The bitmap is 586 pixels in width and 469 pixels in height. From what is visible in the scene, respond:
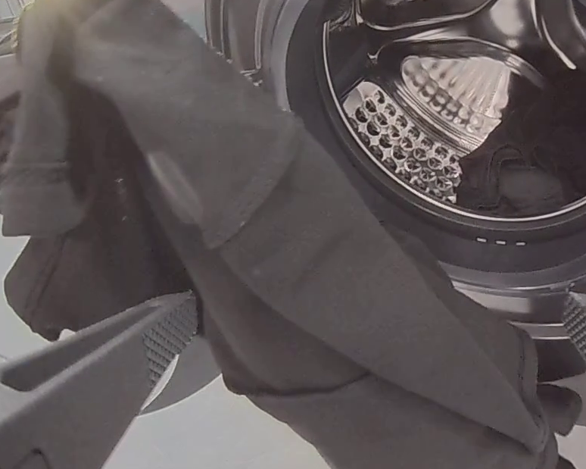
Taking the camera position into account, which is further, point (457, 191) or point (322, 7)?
point (457, 191)

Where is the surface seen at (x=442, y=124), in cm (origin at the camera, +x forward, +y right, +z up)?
(56.1, 22.9, 16.1)

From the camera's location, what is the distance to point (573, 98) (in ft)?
1.228

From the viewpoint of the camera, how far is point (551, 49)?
373 mm

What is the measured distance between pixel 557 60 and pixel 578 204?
21.1 centimetres

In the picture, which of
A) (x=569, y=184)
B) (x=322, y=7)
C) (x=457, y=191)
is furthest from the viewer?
(x=457, y=191)

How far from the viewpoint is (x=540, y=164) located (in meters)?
0.371

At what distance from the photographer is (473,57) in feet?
1.500

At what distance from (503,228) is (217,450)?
612 millimetres

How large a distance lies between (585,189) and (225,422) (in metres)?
0.691

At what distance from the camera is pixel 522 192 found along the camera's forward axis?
373 mm

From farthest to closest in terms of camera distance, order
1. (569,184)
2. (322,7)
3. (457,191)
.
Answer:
1. (457,191)
2. (569,184)
3. (322,7)

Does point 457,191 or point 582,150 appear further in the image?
point 457,191

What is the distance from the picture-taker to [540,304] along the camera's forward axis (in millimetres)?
318

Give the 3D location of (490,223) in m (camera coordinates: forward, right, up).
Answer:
(0.378, 0.200, 0.002)

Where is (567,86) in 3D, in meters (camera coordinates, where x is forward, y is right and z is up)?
(0.382, 0.333, 0.162)

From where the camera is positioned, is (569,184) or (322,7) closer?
(322,7)

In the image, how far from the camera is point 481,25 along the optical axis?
412 mm

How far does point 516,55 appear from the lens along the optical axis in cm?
41.1

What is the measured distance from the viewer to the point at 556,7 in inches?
13.06

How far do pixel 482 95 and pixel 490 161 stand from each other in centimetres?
16.3

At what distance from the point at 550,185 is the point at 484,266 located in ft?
0.402

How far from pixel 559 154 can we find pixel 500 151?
0.237ft
